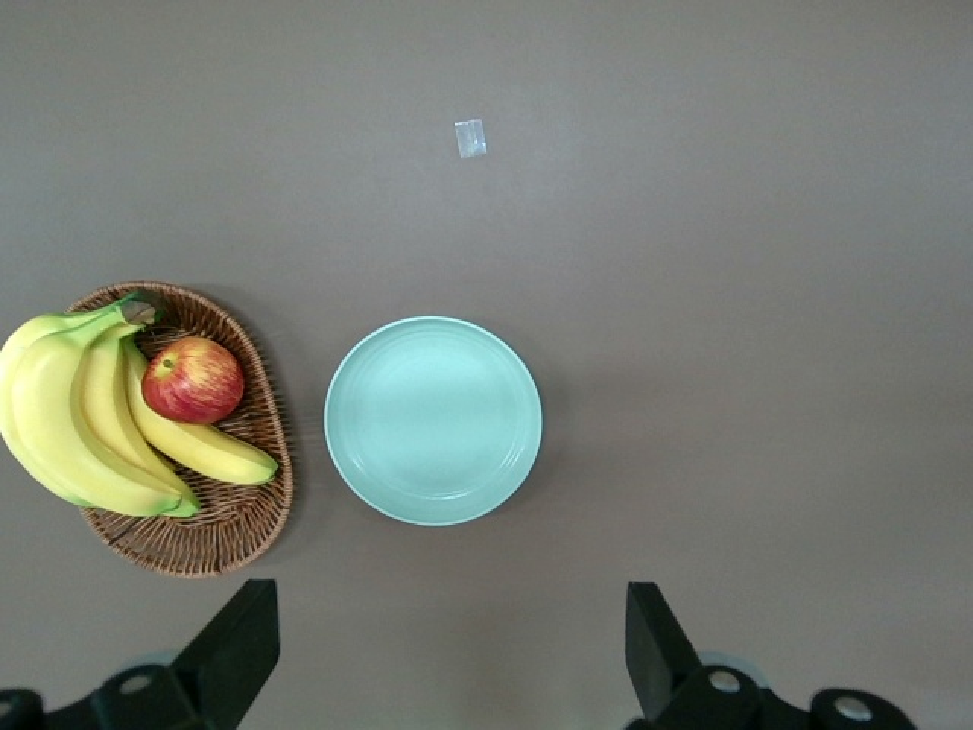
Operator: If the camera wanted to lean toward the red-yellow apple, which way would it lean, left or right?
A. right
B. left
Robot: B
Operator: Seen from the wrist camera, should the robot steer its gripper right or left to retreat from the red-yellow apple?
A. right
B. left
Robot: A
